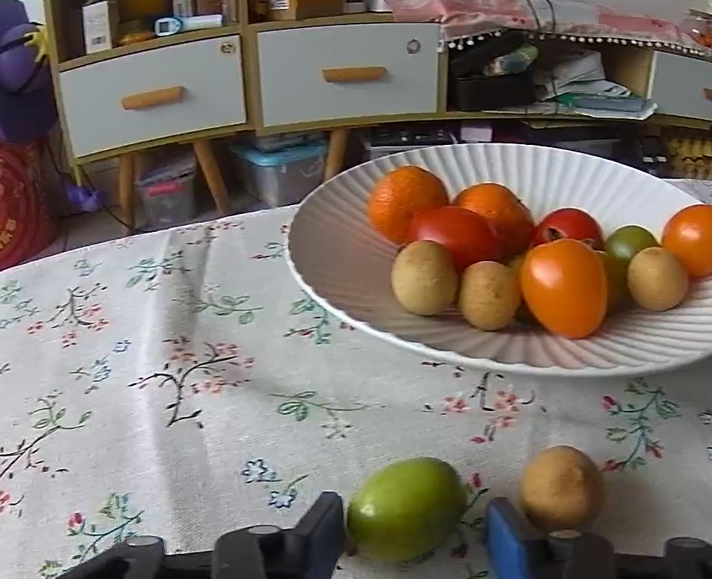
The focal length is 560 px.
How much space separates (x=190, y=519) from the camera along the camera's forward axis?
161mm

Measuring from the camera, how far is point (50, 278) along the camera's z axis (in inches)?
12.21

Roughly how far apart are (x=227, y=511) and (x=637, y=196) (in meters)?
0.258

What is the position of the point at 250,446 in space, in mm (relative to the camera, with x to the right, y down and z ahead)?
(-38, 54, 186)

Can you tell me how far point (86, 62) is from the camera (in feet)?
2.999

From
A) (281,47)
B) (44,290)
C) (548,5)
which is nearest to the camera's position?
(44,290)

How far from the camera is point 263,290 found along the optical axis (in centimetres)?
27.9

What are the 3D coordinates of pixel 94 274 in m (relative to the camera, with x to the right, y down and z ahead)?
(-0.157, -0.014, 0.307)

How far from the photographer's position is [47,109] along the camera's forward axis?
1.020 meters

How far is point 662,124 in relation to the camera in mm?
1216

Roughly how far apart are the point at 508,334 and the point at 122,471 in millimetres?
153

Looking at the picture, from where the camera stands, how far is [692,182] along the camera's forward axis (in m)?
0.406

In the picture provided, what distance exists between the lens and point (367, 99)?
1.088 m

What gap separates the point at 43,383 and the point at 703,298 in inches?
11.52

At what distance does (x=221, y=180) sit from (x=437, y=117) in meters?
0.473

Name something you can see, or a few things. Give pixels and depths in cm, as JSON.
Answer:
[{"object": "white ribbed plate", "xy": [341, 273], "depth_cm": 22.5}, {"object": "small brown round fruit", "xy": [560, 486], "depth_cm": 14.1}, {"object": "flowered tablecloth", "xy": [59, 392], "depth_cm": 22.0}, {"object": "green fruit", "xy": [404, 506], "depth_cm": 13.6}]

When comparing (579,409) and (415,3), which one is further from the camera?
(415,3)

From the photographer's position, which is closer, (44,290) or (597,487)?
(597,487)
